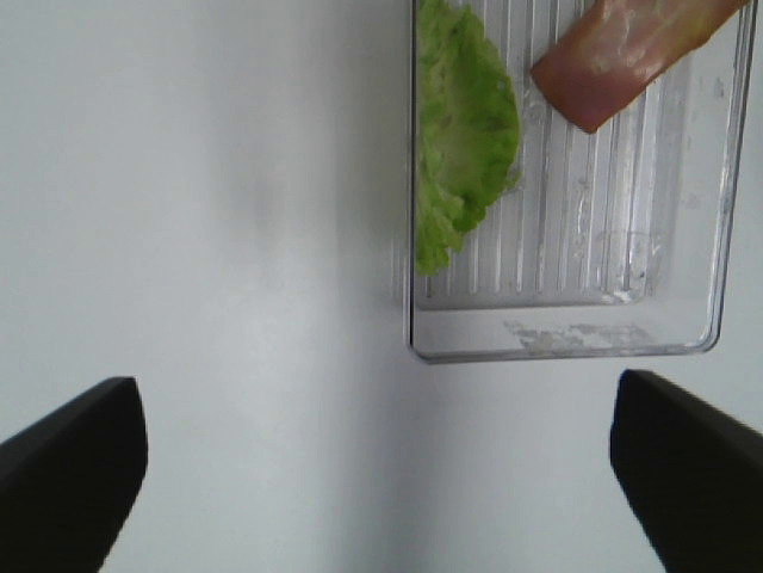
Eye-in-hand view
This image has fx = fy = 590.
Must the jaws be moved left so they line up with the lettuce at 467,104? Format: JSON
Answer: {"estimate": false}
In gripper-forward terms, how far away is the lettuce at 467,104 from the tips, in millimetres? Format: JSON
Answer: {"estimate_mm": 170}
